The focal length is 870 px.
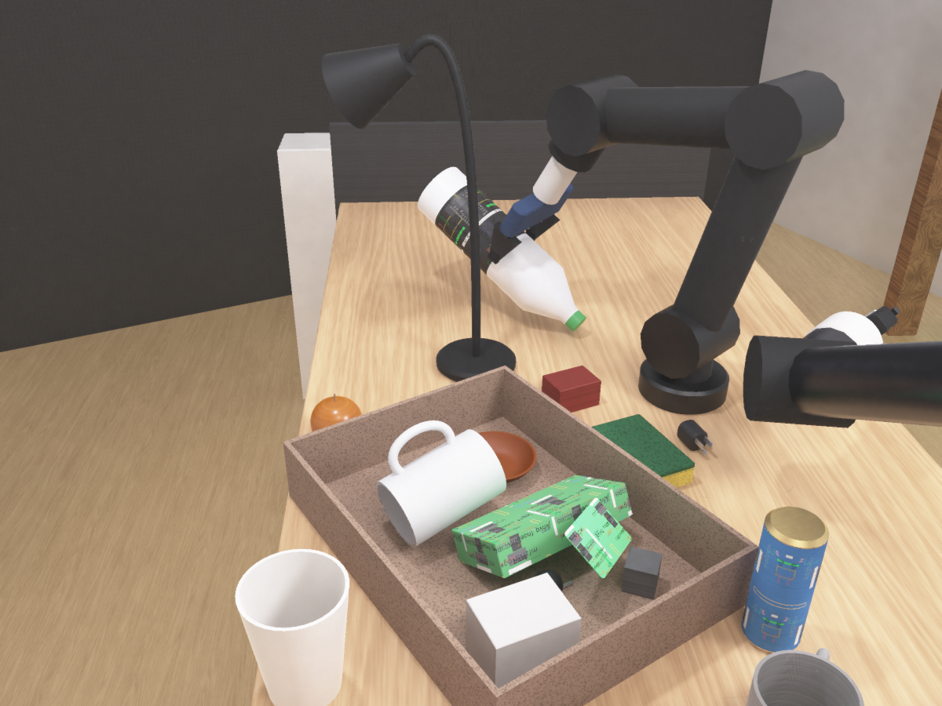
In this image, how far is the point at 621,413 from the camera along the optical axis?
1.13 m

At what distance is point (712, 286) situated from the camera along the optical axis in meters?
1.05

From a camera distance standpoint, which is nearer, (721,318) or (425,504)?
(425,504)

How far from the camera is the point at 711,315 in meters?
1.07

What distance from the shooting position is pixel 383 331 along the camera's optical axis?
52.25 inches

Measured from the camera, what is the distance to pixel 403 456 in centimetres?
104.3

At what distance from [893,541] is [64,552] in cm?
204.4

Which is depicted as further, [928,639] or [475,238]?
[475,238]

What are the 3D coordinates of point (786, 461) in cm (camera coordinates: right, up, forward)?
(38.0, -13.1, 104.4)

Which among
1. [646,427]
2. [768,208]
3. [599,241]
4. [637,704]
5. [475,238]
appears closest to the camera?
[637,704]

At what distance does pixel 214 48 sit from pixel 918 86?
2767 millimetres

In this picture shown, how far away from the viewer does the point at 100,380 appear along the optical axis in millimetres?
3007

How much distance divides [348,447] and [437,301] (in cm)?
47.5

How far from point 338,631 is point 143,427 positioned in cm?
226.8

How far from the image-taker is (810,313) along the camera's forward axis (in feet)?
11.48

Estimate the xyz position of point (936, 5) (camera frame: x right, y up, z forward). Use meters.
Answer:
(1.820, 1.357, 3.380)

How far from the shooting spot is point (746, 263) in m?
1.03
